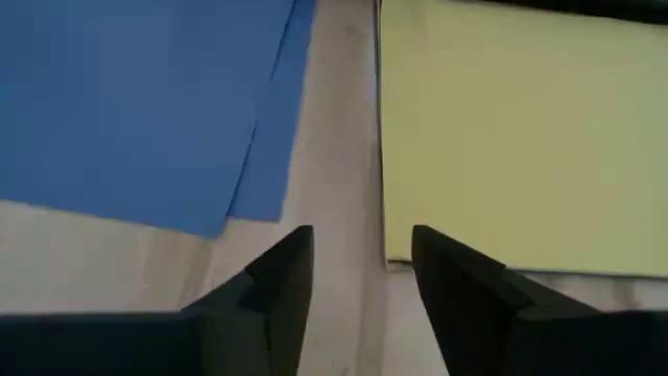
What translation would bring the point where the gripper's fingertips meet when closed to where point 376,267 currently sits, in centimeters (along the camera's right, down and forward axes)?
(1.6, 2.9, 9.8)

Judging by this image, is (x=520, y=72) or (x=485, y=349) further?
(x=520, y=72)

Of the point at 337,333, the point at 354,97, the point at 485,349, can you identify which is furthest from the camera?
the point at 354,97

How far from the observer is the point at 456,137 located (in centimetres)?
24.7

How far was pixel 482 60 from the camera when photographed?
0.915 feet

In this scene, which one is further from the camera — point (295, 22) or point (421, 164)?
point (295, 22)

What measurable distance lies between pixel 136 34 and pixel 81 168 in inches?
4.61

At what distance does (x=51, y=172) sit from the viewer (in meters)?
0.21

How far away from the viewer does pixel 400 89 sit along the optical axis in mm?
260

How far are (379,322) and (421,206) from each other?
78 millimetres

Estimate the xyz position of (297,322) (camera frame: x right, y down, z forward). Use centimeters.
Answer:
(-0.9, 3.4, 8.6)

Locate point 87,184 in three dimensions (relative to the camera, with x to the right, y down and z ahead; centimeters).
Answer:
(-15.7, -0.3, 21.4)

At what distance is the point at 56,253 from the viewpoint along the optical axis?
0.647 ft

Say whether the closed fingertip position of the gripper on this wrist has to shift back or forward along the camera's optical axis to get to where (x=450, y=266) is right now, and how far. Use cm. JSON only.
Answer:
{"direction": "back", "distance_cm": 3.1}

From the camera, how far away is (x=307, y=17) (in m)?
0.28

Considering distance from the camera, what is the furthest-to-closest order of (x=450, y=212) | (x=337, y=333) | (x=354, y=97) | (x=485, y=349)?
(x=354, y=97) → (x=450, y=212) → (x=337, y=333) → (x=485, y=349)

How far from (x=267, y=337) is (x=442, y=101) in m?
0.24

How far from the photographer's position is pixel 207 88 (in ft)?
0.82

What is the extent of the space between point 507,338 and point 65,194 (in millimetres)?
251

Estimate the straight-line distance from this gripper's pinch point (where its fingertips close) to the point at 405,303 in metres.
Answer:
0.11

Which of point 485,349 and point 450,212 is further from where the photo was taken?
point 450,212

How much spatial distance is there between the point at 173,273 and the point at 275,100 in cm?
13.5

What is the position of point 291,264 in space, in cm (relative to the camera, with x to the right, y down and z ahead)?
(-0.9, 1.7, 7.6)

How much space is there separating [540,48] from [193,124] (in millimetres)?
292

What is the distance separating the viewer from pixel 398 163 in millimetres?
235

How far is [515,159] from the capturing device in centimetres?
24.4

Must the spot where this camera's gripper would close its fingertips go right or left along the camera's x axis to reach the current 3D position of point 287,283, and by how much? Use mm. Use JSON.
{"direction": "left", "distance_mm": 20}
